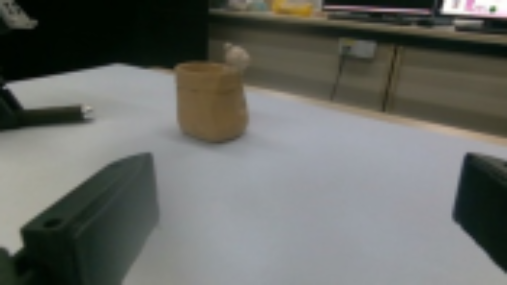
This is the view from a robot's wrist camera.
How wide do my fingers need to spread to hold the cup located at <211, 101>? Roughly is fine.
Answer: About 76 mm.
